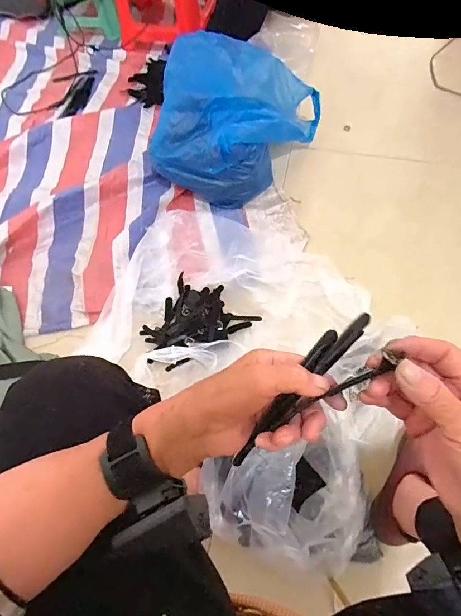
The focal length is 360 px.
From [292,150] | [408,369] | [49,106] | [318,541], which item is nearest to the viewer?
[408,369]

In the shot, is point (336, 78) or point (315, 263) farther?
point (336, 78)

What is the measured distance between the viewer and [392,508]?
0.602 meters

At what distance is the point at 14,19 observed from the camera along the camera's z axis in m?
1.400

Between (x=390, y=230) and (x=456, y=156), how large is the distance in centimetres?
34.3

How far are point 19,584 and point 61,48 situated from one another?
62.54 inches

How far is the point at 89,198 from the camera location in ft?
3.176

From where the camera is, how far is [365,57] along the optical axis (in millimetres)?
1136

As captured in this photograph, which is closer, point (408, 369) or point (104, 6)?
point (408, 369)

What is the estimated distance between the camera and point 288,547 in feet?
1.690

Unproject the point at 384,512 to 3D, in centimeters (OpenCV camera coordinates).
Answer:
(26.6, 35.1, 61.5)

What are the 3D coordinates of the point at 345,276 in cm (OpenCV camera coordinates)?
(27.9, -7.7, 86.6)

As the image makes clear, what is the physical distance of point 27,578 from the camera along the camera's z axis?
246 mm

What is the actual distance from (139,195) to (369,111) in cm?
74.0

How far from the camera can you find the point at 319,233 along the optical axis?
2.936 ft

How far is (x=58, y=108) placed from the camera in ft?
3.813

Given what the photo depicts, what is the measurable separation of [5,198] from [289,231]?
78.8 cm

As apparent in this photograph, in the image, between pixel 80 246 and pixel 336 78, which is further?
pixel 336 78

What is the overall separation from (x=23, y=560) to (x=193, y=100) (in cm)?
89.0

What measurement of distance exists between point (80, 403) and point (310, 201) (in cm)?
78.3

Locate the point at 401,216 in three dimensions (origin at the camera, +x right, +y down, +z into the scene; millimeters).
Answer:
(432, -231, 902)

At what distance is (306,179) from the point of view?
3.182 feet

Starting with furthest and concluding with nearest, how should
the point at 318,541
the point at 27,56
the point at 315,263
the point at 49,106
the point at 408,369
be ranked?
1. the point at 27,56
2. the point at 49,106
3. the point at 315,263
4. the point at 318,541
5. the point at 408,369
